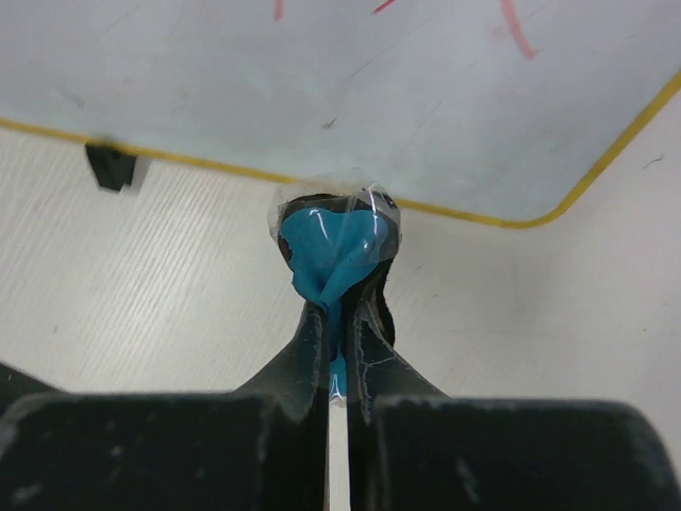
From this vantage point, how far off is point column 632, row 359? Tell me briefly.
Somewhere near 30.5 cm.
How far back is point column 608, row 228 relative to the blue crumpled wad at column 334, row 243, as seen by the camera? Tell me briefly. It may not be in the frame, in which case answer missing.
Looks like 17.0 cm.
